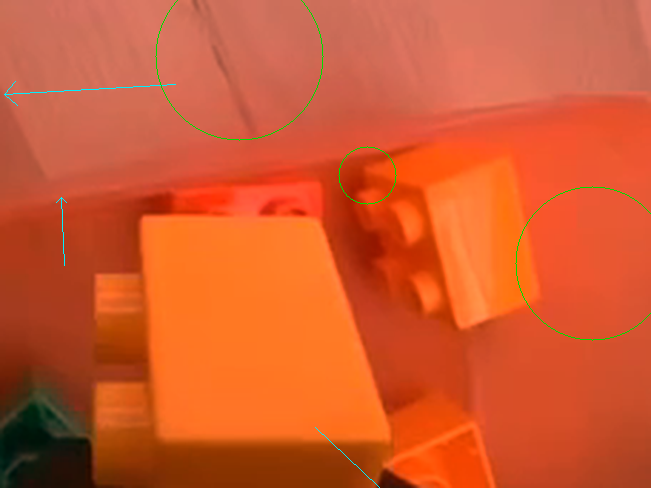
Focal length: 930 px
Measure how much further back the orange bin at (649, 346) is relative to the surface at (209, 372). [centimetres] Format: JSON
{"estimate_cm": 10.9}
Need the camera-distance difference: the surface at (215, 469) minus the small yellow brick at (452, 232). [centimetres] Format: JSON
{"estimate_cm": -12.2}
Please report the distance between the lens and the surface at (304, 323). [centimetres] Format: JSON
{"estimate_cm": 8.7}
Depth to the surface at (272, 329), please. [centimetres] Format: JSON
{"estimate_cm": 8.6}
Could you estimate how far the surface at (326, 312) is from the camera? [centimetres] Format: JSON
{"estimate_cm": 8.9}
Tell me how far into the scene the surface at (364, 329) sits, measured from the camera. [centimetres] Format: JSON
{"estimate_cm": 22.8}
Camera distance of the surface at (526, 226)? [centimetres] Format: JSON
{"estimate_cm": 20.8}
